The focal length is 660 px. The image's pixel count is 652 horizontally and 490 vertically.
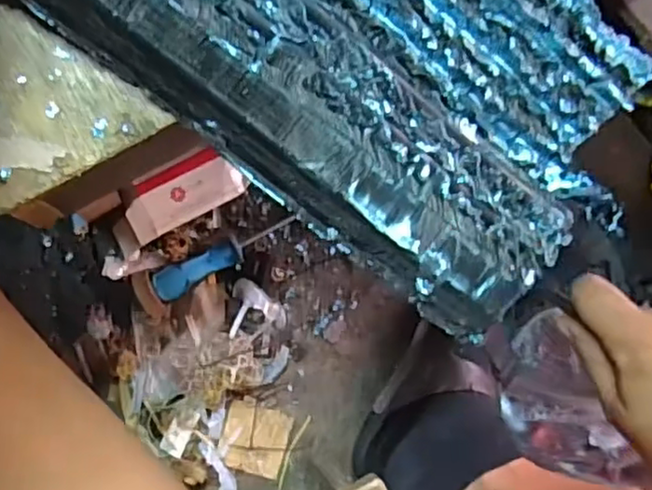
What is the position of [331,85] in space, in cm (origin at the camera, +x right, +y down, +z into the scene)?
(0.1, -8.0, 34.0)

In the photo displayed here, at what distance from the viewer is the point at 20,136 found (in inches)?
12.40

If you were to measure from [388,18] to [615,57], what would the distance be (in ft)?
0.401

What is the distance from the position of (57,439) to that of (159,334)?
251mm

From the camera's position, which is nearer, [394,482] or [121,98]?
[121,98]

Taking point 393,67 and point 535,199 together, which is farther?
point 535,199

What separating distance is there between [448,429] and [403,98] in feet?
1.154

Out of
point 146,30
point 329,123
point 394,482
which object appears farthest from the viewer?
point 394,482

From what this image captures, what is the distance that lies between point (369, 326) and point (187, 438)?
220 millimetres

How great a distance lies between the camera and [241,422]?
65.0 centimetres

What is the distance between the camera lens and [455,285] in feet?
1.237

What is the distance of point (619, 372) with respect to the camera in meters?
0.357

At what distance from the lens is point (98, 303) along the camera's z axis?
0.611 m

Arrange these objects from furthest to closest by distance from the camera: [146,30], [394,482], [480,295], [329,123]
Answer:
1. [394,482]
2. [480,295]
3. [329,123]
4. [146,30]

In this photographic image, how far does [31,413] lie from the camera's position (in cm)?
37.0

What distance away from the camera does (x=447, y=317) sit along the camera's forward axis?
15.21 inches

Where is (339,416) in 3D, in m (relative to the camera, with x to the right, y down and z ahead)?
(0.011, 0.177, 0.683)

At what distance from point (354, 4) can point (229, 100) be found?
7.8cm

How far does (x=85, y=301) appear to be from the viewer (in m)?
0.612

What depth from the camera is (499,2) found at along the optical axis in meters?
0.358

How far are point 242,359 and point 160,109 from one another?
332 millimetres

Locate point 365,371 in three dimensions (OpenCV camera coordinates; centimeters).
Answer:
(3.7, 13.2, 69.8)

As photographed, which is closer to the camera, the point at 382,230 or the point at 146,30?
the point at 146,30
